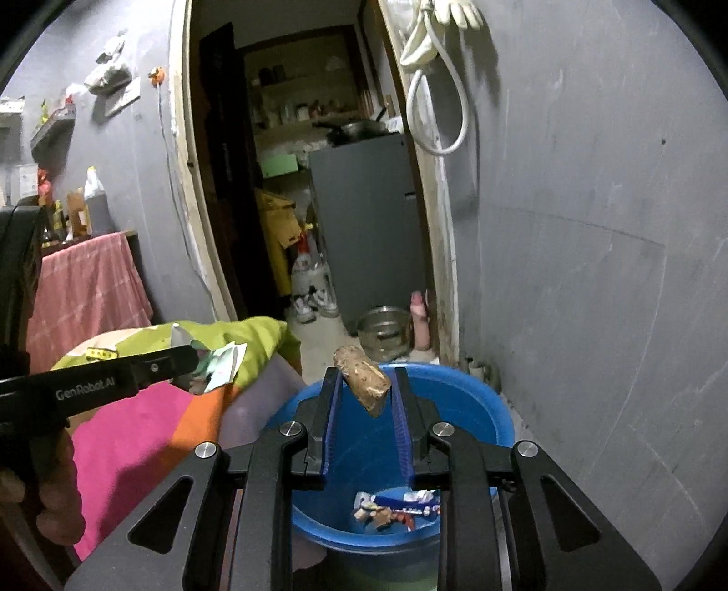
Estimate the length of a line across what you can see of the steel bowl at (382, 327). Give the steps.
Physical size ≈ 21.6 cm
Opposite edges: (357, 336), (412, 332)
Size in the image = √((412 - 357)² + (336 - 332)²) = 55 px
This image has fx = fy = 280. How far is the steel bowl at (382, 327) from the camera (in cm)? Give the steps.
Distance = focal length · physical size / size in the image = 280 · 21.6 / 55 = 110.0 cm
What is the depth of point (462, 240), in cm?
79.1
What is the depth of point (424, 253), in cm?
92.8
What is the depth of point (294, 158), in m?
1.662
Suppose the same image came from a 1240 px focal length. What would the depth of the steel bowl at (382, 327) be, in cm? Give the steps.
Distance = focal length · physical size / size in the image = 1240 · 21.6 / 55 = 487.0 cm
